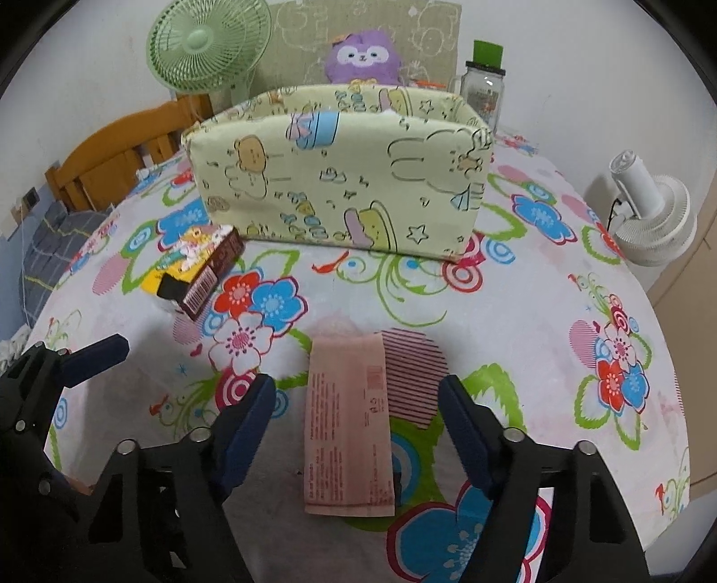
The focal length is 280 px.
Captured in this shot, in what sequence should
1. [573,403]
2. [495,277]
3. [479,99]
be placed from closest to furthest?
[573,403]
[495,277]
[479,99]

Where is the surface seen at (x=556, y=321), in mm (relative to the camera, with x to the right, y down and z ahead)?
(139, 10, 155)

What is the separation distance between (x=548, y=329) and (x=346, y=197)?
0.157 m

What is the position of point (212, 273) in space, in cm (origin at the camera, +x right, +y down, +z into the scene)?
(-9.8, -2.3, 17.0)

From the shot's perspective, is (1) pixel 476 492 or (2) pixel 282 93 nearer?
(1) pixel 476 492

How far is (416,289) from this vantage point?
0.174 m

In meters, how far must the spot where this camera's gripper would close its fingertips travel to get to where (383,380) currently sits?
0.012

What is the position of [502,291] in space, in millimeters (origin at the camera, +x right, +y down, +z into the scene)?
(100, -11, 171)

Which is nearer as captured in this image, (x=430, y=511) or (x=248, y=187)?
(x=430, y=511)

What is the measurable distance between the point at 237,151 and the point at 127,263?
7.18 inches

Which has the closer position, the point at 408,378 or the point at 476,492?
the point at 476,492

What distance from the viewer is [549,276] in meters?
0.180

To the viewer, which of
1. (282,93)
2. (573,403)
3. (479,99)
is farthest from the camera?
(479,99)

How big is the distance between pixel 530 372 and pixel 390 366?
8.5cm

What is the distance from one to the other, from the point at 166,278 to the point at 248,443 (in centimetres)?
13.4

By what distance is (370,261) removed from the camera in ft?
0.623

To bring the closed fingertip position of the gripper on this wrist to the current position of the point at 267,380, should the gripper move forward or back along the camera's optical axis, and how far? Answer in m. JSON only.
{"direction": "back", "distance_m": 0.021}

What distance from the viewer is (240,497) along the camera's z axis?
101mm

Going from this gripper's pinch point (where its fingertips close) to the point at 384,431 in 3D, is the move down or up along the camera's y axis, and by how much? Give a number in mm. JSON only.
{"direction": "down", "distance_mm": 18}

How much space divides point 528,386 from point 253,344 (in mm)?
160

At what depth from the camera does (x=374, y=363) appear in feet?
0.450

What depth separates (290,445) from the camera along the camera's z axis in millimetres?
118

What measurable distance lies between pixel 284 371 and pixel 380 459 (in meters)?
0.069

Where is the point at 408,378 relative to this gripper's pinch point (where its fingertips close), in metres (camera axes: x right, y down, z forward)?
(0.026, 0.000, 0.009)

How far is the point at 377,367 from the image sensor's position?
5.30 inches

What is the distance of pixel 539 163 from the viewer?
13.04 inches

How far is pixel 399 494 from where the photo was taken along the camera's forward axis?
0.337 feet
